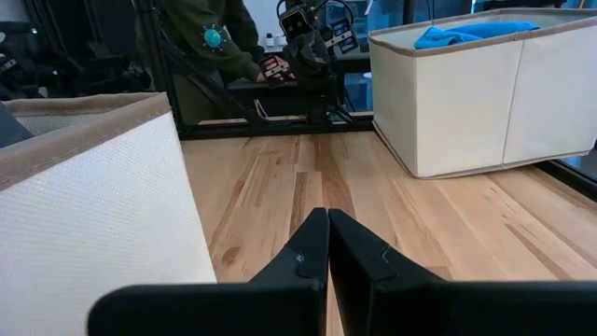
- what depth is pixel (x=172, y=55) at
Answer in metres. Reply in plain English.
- It's roughly 0.697 meters from the lens.
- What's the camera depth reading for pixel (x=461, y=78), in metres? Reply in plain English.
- The camera is 0.419 meters from pixel (x=461, y=78).
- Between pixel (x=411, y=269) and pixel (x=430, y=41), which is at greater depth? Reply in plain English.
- Pixel (x=430, y=41), I'd say.
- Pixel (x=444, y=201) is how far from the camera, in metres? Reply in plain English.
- Roughly 0.435 meters.
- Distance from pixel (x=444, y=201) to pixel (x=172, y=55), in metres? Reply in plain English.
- I get 0.650 meters.
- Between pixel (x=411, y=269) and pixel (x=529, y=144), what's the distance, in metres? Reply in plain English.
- Straight line: 0.534 meters.
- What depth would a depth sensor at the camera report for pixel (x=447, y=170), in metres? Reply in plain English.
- 0.493 meters.
